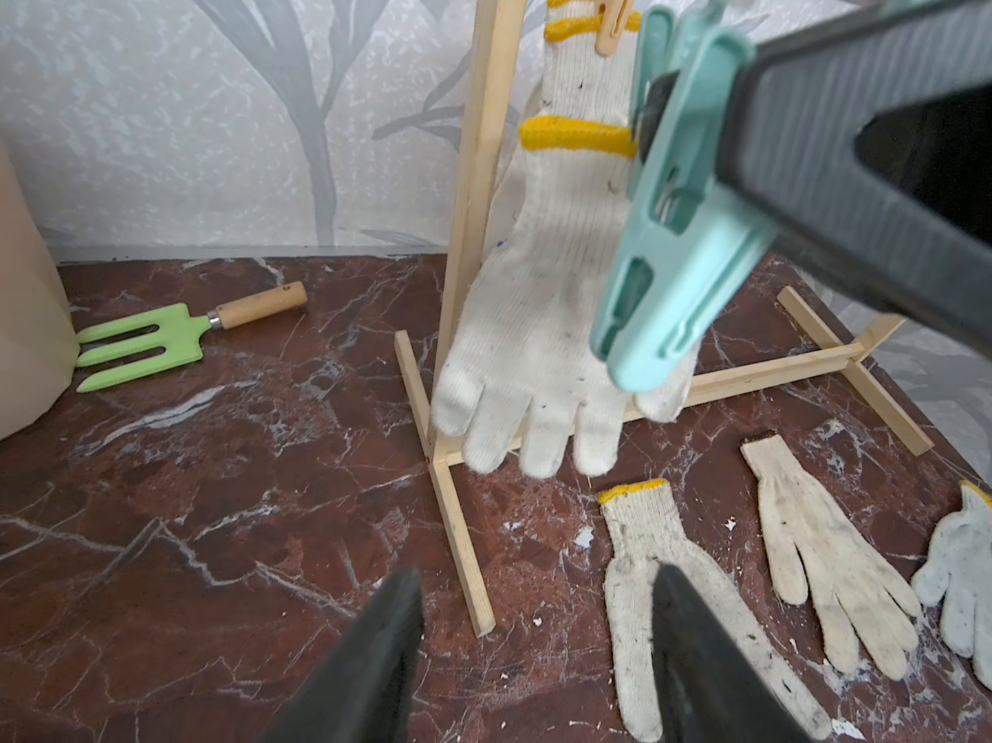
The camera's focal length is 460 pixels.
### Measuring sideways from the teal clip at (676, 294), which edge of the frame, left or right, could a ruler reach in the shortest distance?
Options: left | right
right

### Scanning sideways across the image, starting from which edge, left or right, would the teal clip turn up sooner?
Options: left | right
right

